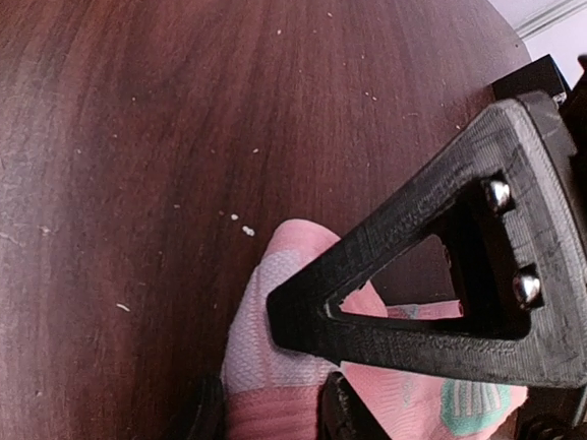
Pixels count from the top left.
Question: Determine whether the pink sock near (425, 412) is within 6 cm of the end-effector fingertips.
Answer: Nope.

